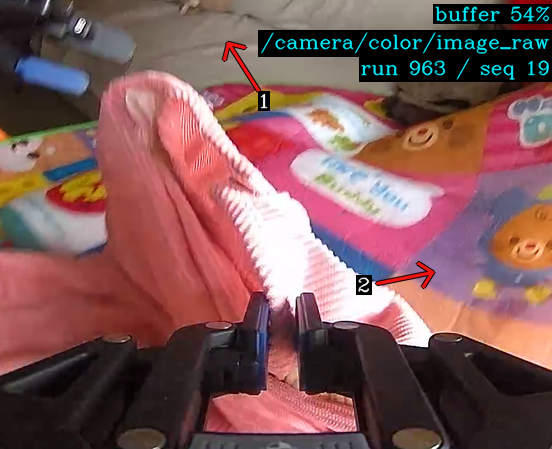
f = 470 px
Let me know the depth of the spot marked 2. I'd say 14.4 inches.
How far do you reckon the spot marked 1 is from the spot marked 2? My estimate is 44.5 inches.
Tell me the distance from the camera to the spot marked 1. Roughly 51.3 inches from the viewpoint.
